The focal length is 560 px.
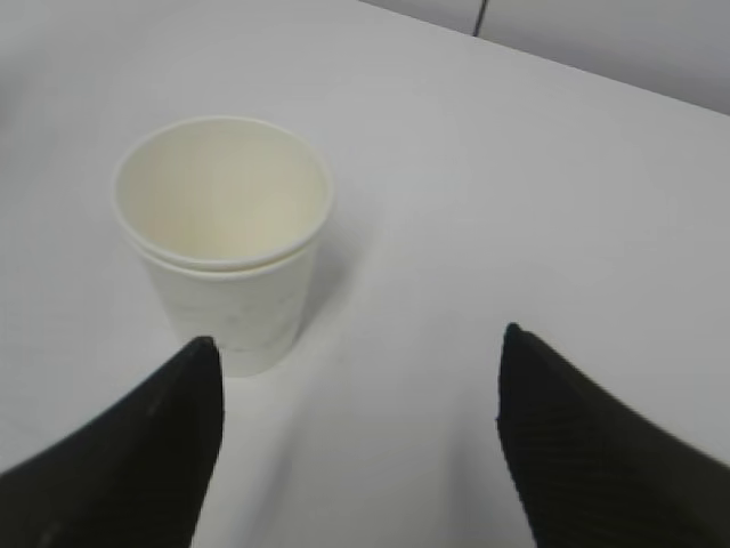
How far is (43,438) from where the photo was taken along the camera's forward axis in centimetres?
21.3

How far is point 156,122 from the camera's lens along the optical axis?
0.343 meters

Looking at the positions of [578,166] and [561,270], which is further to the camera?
[578,166]

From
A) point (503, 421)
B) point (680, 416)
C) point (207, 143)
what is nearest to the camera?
point (503, 421)

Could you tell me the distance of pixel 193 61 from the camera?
39.1cm

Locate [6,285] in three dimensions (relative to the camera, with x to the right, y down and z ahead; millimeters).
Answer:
(-163, 15, 255)

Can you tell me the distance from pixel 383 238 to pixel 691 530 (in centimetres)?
24.9

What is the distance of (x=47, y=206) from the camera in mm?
288

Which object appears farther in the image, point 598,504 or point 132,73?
point 132,73

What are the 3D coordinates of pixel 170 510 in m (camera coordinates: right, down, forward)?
(-0.031, 0.040, 0.088)

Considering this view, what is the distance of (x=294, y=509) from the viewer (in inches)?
8.21

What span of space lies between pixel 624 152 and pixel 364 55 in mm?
202

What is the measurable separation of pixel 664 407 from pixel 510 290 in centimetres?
8.7

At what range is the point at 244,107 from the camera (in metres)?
0.365

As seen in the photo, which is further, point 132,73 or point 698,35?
point 698,35

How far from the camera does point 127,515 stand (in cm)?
7.4

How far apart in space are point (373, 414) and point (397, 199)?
13.7cm

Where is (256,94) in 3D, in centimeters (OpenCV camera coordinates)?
(-7.5, -10.7, 37.7)

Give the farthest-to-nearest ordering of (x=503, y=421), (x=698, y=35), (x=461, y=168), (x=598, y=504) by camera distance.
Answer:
(x=698, y=35)
(x=461, y=168)
(x=503, y=421)
(x=598, y=504)

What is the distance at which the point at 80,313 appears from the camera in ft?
0.822

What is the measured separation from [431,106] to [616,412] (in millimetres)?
338

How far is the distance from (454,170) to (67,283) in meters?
0.225

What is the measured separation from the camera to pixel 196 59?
1.289 feet
